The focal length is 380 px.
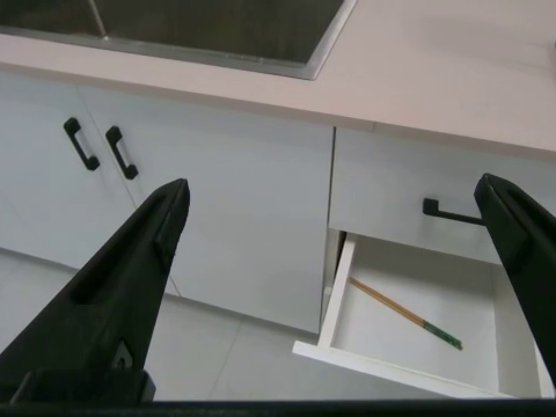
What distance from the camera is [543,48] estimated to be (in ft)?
1.87

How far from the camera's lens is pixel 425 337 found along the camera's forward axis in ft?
2.25

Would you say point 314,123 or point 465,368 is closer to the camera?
point 314,123

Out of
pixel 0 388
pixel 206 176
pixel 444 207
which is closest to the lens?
pixel 0 388

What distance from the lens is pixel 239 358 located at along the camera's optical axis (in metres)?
1.02

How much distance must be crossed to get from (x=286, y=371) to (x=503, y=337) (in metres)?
0.55

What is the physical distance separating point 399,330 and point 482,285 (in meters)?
0.21

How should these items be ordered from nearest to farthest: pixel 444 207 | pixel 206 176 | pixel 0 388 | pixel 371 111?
pixel 0 388 < pixel 371 111 < pixel 444 207 < pixel 206 176

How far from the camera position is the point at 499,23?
2.113 feet

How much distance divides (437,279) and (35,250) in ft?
3.52

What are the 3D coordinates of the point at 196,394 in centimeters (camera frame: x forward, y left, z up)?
(98.0, 20.9, -47.7)

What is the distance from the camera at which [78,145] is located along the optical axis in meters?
0.66

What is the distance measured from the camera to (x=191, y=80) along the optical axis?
52.5 cm

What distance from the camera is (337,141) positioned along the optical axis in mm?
503

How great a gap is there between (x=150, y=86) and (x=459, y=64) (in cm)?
44.1

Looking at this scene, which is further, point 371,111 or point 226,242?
point 226,242

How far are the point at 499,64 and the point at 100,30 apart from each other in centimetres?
94.0

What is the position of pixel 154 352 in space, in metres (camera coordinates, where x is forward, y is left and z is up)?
(1.052, 0.335, -0.393)

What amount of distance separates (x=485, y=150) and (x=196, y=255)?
61.7 cm

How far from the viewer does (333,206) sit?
23.61 inches

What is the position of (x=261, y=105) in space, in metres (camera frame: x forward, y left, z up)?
(0.482, 0.021, 0.129)

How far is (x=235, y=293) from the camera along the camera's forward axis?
918 mm

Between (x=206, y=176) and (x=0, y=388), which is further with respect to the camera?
(x=206, y=176)
